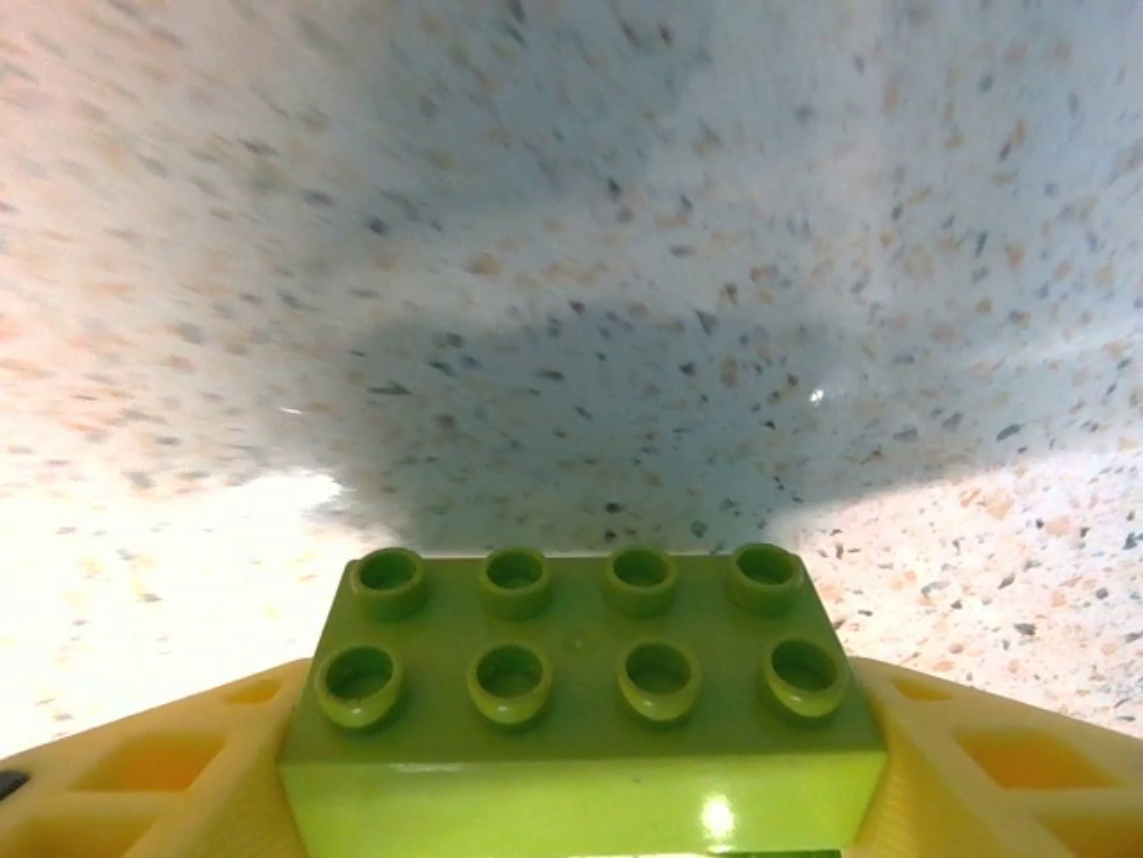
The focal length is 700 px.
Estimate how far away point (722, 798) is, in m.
0.073
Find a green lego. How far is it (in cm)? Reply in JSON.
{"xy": [518, 701], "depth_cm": 7.2}
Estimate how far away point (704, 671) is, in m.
0.080
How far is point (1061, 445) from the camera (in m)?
0.106
